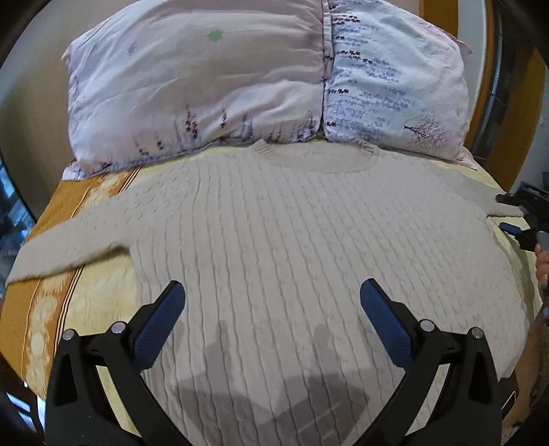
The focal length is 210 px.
What depth would a depth sensor at the camera report for the point at (307, 217)?
Answer:
approx. 22.7 cm
Is the point at (321, 110) in front of the pillows seen at (260, 79), as seen from the camera?
Answer:
no
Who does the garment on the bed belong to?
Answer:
The photo can't tell me who owns it.
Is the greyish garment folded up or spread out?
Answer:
Spread out flat
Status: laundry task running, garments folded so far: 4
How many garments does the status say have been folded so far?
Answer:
4 garments
Let me know whether the point at (448, 293) is farther from the camera than 27 cm.
Answer:
no
Tell me how far into the scene the point at (346, 174) sits, measured from the camera.
Answer:
approx. 28.8 cm
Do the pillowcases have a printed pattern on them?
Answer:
Yes, they're printed
